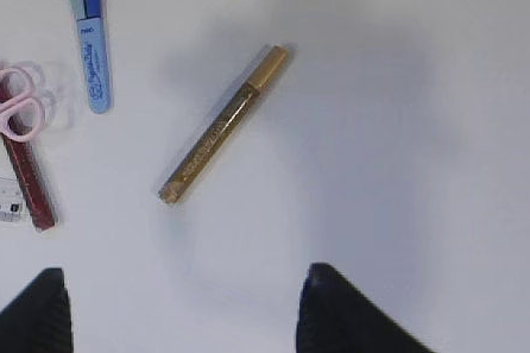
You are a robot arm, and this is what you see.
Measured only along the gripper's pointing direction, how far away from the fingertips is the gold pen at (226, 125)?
For the fingertips to be even with the gold pen at (226, 125), the arm must advance 0.266 m.
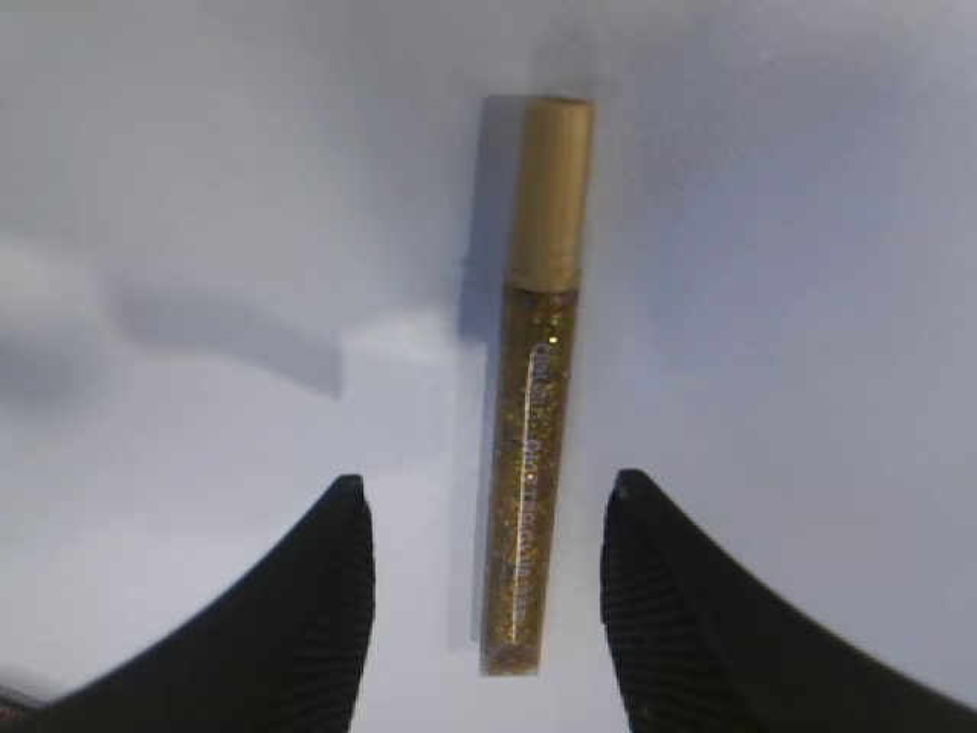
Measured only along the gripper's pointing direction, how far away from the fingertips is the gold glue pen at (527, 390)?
For the fingertips to be even with the gold glue pen at (527, 390), the arm must advance 0.026 m.
